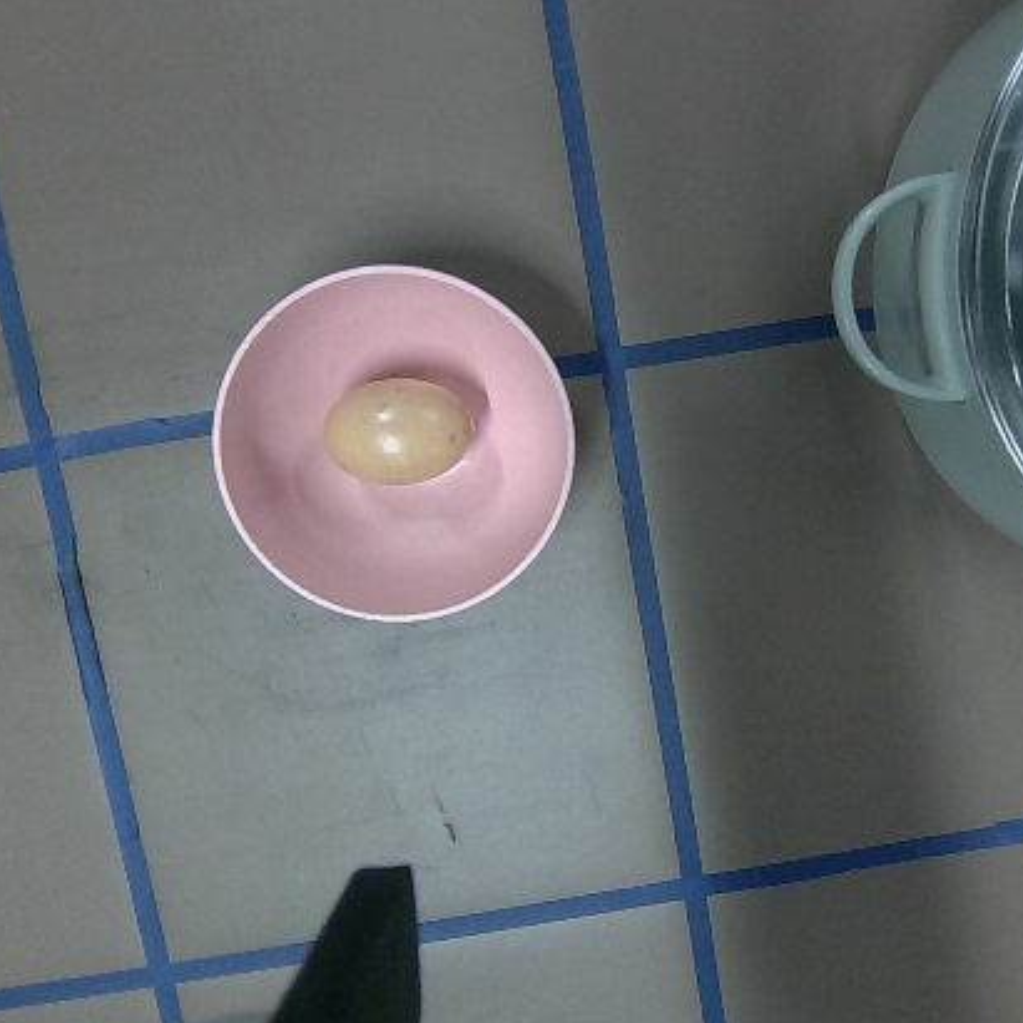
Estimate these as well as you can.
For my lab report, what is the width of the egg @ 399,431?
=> 5.6 centimetres
